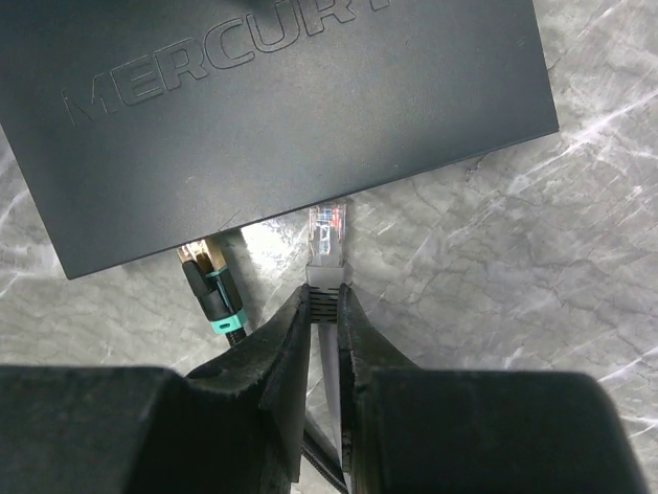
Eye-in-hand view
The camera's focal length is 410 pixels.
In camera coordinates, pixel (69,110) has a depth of thirteen centimetres.
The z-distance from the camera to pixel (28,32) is twelve centimetres.
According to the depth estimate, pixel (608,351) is fourteen centimetres from the camera.
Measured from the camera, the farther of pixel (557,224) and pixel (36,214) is pixel (36,214).
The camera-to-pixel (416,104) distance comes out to eleven centimetres.
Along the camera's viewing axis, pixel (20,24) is twelve centimetres out.
